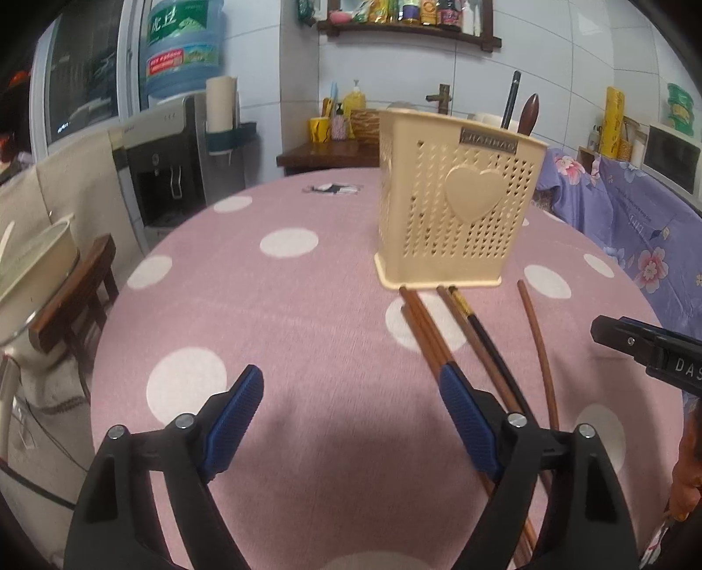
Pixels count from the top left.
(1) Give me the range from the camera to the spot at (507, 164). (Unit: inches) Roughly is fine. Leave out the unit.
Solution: 7
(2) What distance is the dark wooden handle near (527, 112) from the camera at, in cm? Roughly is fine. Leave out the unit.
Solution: 16
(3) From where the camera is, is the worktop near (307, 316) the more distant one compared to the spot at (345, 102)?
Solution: no
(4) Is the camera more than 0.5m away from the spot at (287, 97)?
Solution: yes
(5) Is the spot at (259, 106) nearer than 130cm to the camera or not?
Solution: yes
